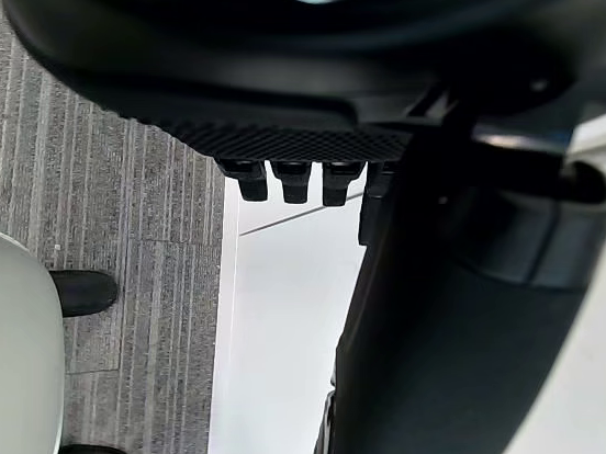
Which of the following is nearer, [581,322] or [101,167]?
[581,322]

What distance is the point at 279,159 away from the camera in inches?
3.26

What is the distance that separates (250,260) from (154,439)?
0.354 m

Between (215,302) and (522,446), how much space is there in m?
0.537

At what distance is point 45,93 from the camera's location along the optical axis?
53.3cm

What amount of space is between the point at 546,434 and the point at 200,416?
582 mm

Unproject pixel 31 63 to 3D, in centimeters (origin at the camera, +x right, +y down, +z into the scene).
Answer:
(-41.0, -24.7, 52.9)

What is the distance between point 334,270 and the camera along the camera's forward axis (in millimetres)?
292

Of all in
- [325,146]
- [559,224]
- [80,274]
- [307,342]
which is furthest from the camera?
[80,274]

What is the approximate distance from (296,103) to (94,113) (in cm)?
62.9

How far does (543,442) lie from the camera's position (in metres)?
0.130

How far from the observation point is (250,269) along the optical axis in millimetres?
479

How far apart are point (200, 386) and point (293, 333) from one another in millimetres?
337

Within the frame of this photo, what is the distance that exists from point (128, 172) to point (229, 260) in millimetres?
221

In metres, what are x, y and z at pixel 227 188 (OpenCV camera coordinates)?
(-0.138, -0.072, 0.619)

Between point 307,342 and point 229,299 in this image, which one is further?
point 229,299

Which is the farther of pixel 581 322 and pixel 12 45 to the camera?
pixel 12 45

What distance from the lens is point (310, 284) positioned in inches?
12.84

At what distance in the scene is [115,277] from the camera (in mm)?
544

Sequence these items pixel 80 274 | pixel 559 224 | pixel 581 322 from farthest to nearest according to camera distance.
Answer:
pixel 80 274 > pixel 581 322 > pixel 559 224

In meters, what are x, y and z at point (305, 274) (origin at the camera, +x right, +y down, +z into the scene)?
(0.003, 0.049, 0.336)

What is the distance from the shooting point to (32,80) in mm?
528

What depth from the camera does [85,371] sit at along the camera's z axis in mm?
503
